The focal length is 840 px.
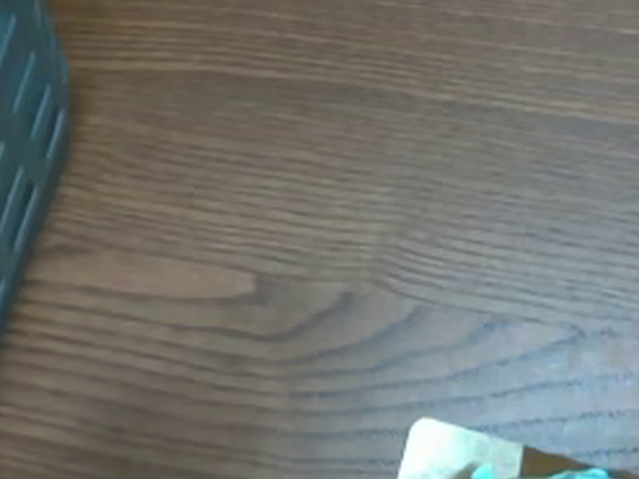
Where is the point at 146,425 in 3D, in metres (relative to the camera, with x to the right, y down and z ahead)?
(-0.070, 0.075, 0.333)

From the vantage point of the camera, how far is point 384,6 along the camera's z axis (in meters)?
0.38

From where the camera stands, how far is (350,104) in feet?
1.22

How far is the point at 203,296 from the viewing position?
13.69 inches

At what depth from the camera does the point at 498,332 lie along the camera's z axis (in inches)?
13.39

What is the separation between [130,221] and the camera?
0.36 m

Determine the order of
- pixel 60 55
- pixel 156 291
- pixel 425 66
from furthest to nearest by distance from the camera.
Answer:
pixel 425 66, pixel 156 291, pixel 60 55

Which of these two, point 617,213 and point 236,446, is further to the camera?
point 617,213

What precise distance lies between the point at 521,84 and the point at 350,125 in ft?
0.25

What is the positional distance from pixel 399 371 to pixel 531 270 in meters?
0.07

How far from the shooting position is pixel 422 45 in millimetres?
377

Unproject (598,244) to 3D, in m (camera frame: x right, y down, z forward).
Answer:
(0.114, 0.003, 0.349)

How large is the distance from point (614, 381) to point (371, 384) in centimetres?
9.5

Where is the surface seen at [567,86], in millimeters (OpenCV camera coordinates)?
(106, -65, 369)

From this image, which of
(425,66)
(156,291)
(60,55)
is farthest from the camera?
(425,66)

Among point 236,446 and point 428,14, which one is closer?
point 236,446

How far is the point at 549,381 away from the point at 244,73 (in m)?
0.18

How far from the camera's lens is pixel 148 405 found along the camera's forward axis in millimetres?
335

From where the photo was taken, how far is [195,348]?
0.34m

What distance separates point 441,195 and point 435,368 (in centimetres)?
7.3

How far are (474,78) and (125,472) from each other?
22.1 centimetres

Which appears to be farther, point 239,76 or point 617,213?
point 239,76

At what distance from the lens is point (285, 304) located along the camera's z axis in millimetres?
346
